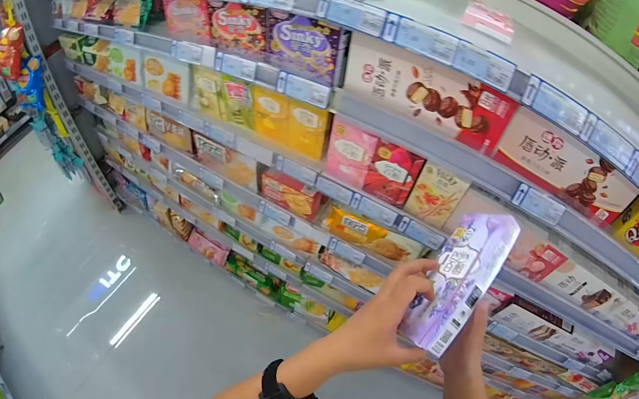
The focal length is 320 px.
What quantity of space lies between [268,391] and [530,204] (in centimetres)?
45.5

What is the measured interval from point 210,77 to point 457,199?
22.58 inches

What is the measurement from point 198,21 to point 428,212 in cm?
58.6

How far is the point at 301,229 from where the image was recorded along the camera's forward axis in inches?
33.07

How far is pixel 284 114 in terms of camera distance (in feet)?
2.095

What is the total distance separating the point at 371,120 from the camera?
0.505 meters

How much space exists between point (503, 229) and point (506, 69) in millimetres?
190

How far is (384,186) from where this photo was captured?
0.590m

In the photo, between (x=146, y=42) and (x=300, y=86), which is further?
(x=146, y=42)

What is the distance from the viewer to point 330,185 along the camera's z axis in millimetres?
651

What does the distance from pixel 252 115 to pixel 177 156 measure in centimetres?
40.0

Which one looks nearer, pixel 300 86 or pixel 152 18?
pixel 300 86

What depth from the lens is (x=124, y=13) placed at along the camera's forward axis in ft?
2.019

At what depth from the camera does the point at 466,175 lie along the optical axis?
1.575ft

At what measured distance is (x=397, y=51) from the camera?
39.5 cm

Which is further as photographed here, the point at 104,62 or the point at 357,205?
the point at 104,62

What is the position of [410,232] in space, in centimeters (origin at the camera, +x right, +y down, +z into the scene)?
(18.3, 6.6, 62.1)

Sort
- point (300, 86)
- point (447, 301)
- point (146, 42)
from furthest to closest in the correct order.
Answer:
point (146, 42) → point (300, 86) → point (447, 301)

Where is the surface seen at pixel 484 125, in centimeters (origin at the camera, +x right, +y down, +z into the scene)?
(23.6, -10.2, 40.1)

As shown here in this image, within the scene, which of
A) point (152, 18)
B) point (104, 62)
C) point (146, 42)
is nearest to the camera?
point (146, 42)

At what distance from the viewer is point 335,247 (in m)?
0.818

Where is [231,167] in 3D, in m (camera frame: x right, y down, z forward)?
(-0.234, -0.087, 0.832)

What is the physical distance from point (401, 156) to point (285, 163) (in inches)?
10.47
